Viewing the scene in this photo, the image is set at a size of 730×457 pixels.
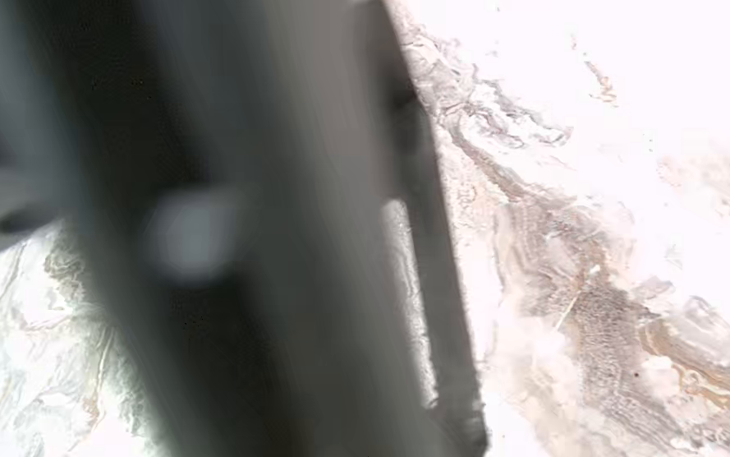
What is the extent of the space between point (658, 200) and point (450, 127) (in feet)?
0.518

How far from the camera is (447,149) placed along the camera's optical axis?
382 mm

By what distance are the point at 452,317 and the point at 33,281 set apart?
0.329m

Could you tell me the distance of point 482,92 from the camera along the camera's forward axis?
42.8cm

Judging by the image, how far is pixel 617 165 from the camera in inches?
12.92

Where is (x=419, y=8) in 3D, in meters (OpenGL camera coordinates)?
(0.059, 0.199, -0.568)

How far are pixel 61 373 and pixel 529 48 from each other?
390 mm

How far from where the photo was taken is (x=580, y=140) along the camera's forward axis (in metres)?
0.356

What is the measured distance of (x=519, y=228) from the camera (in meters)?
0.309

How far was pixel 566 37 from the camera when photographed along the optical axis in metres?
0.465

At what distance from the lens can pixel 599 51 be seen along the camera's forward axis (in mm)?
435

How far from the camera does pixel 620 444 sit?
0.657ft

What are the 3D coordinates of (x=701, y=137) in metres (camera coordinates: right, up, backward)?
(0.218, 0.057, -0.327)

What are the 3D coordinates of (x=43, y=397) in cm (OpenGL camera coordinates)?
(-15.3, -8.0, -30.5)

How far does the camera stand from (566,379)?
22.9 centimetres

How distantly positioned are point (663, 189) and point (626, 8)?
0.252 meters

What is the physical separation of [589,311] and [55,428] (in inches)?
10.16
